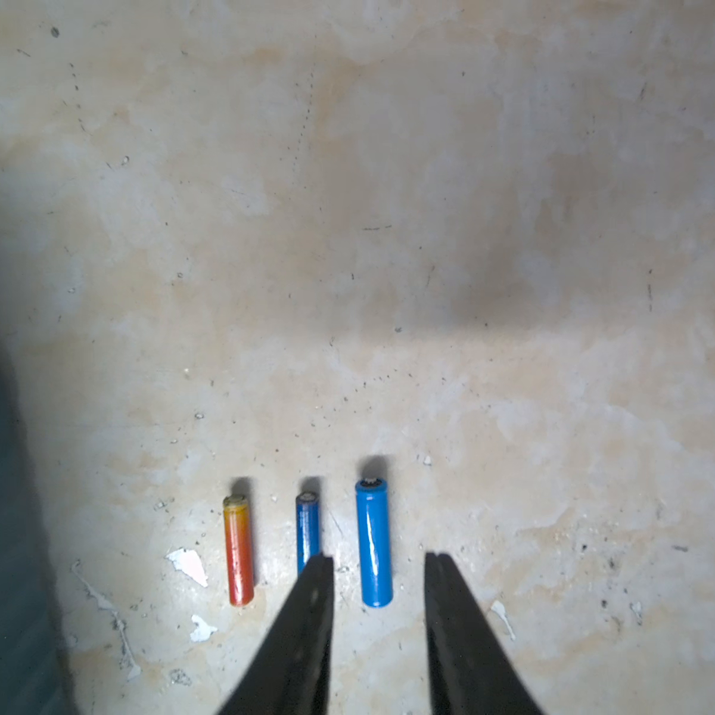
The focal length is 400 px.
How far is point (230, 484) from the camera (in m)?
0.175
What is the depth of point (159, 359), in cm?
16.9
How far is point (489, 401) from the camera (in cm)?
17.8
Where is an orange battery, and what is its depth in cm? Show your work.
Pixel: (238, 552)
Edge pixels: (235, 495), (243, 605)
Size in pixels = √((243 - 235)² + (605 - 495)²) = 110 px
Real size ≈ 4.5 cm
Depth = focal length × real size / size in pixels = 400 × 4.5 / 110 = 16.4 cm
